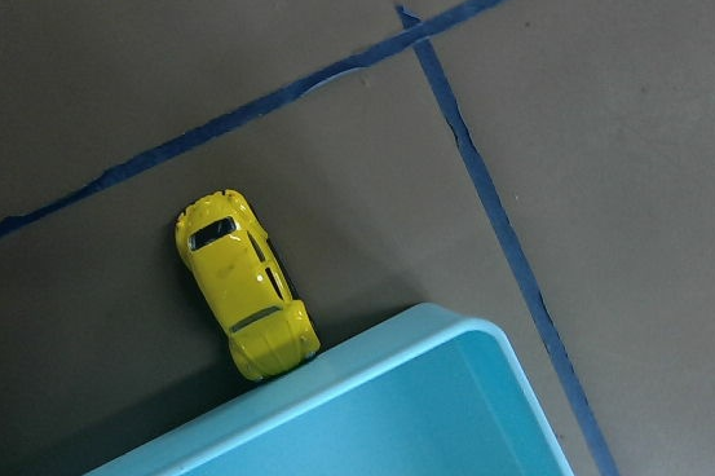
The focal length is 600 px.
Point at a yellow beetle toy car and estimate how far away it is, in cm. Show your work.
Pixel: (221, 238)
Edges: (200, 198), (288, 370)
Apparent span = √((288 - 200)² + (370 - 198)²) = 193 px
Actual span ≈ 10.4 cm
Depth = focal length · actual span / apparent span = 600 · 10.4 / 193 = 32.3 cm
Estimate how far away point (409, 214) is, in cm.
34.2
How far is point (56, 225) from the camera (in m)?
0.346
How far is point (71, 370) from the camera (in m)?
0.351
